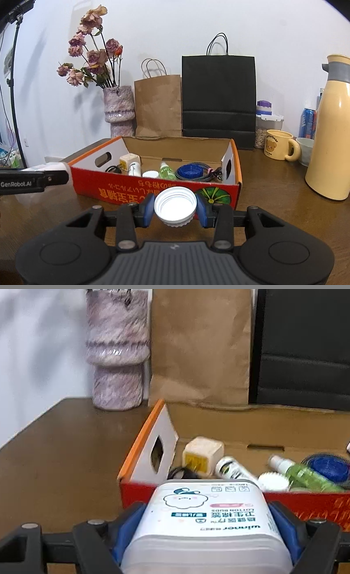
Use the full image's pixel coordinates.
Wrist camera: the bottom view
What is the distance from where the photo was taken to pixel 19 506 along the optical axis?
0.314 meters

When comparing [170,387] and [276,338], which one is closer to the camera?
[276,338]

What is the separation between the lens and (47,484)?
362 millimetres

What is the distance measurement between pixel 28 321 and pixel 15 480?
0.488 meters

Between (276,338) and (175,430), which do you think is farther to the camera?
(276,338)

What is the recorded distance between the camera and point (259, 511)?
11.1 centimetres

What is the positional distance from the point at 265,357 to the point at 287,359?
0.043 m

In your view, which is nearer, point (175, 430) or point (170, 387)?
point (175, 430)

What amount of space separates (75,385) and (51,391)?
2.98 inches

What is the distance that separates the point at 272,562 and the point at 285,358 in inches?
20.38

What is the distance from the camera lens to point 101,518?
306 mm

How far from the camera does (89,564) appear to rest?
74 millimetres

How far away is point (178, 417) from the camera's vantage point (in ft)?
1.498

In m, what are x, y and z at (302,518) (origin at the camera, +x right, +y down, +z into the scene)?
(0.107, 0.075, 0.236)

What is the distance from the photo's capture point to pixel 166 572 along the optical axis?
8.7cm

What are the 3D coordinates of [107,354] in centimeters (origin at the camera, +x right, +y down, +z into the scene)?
(-13.0, -14.4, 55.6)

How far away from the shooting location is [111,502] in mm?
332
